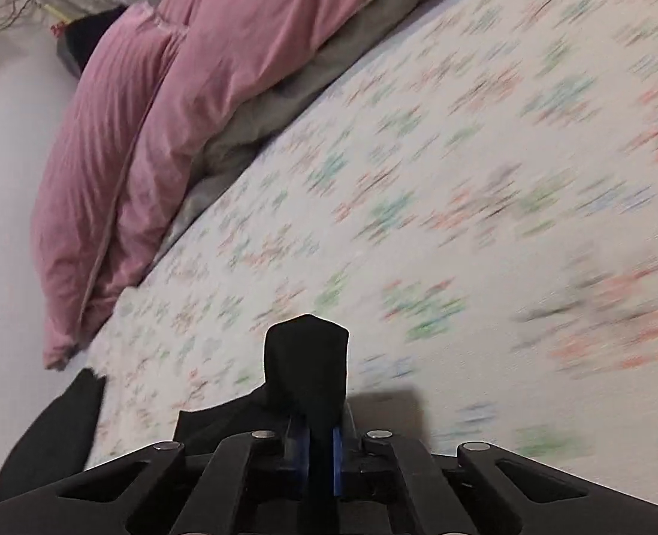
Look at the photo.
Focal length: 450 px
Distance of point (329,150) from the lens? (in centimeters) Leave out the unit.
Answer:
38.7
From where this photo was taken, how far away is point (151,345)? (in centimeters) Leave out the unit.
Answer:
49.4
whats closer to the camera point (26,454) or point (53,49)
Answer:
point (26,454)
How far would I have to move to get from point (26,454) to point (151,345) in a straight line? (in centimeters) Leave out the unit.
Answer:
31.3
Estimate the distance from the camera to point (369,192). (in centimeters) Leave out the unit.
Answer:
29.4
How far does point (286,241) lie from the point of view of this shot? (in centimeters) Leave out the unit.
Answer:
35.3
What's the range from the camera to point (384,144)? (in centimeters) Leave out the unit.
Answer:
32.1
